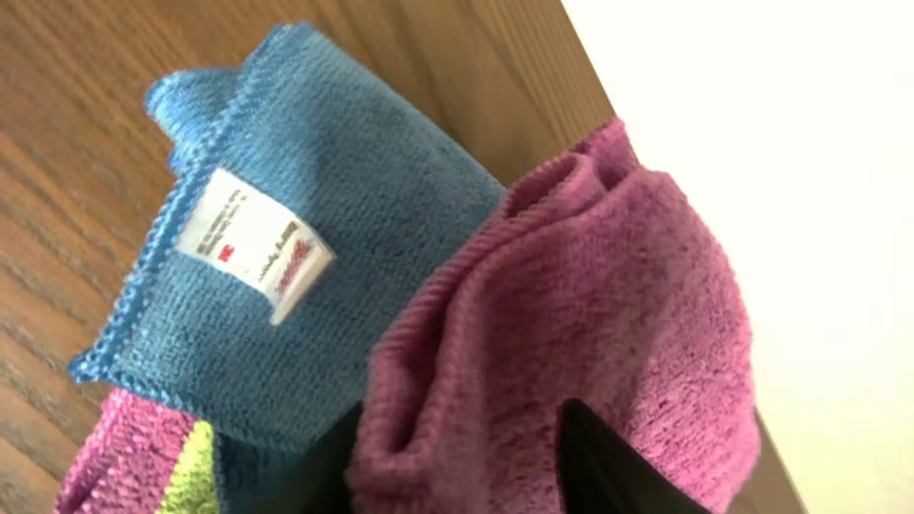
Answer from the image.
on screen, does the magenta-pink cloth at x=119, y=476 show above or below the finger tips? Below.
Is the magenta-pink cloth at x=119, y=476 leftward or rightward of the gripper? Left.
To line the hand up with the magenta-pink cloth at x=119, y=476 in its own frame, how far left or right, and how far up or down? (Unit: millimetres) Left: 88 mm / down: 31 mm.
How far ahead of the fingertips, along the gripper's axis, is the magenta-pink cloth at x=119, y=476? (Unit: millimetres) Roughly 11 mm.
